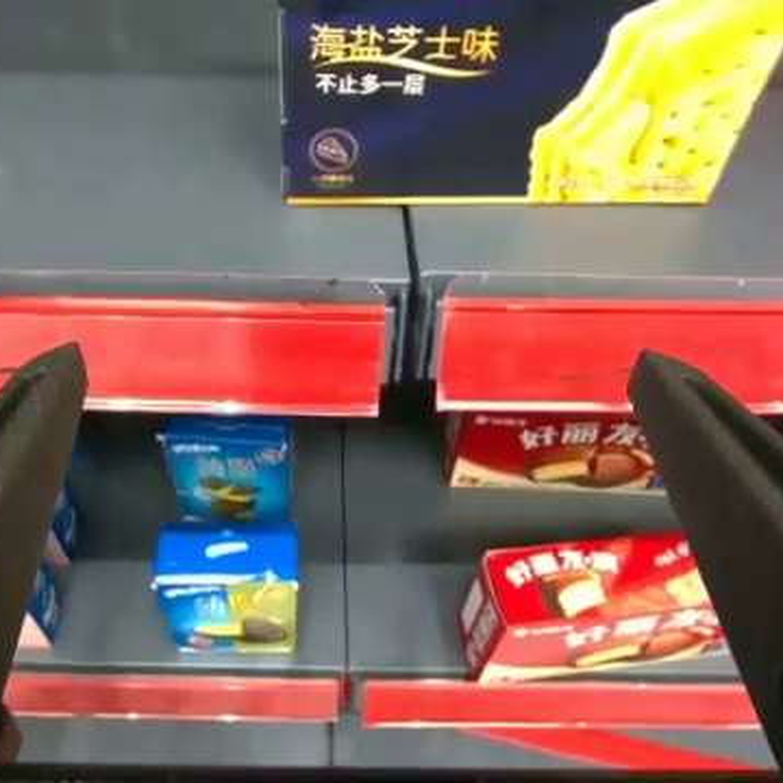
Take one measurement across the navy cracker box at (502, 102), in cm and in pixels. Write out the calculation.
True span ~ 15.7 cm
Edge pixels: (283, 102), (753, 102)
Span in pixels = 753 - 283 = 470 px
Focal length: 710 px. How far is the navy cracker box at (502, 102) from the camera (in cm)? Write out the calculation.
Distance from the camera = focal length * true span / span in pixels = 710 * 15.7 / 470 = 23.7 cm
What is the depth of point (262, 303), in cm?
24.5
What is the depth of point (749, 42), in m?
0.220
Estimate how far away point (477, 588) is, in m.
0.525
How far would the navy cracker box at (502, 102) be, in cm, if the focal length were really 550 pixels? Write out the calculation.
Distance from the camera = focal length * true span / span in pixels = 550 * 15.7 / 470 = 18.4 cm
